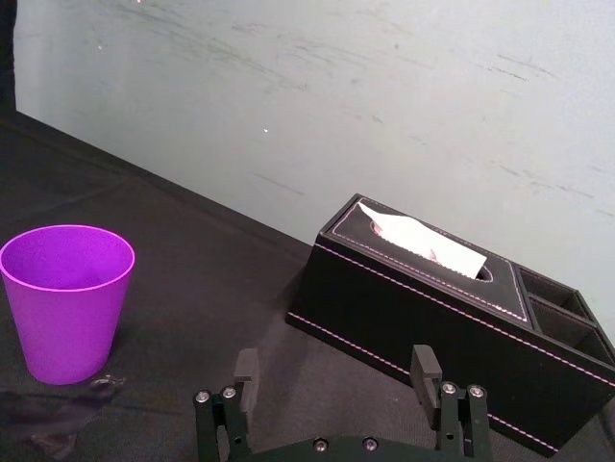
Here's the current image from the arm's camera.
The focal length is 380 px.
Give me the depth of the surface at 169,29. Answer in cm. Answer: The camera is 71.3 cm from the surface at 169,29.
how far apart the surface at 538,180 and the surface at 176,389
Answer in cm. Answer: Around 59.8 cm.
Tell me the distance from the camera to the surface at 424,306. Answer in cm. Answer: Somewhere near 28.6 cm.
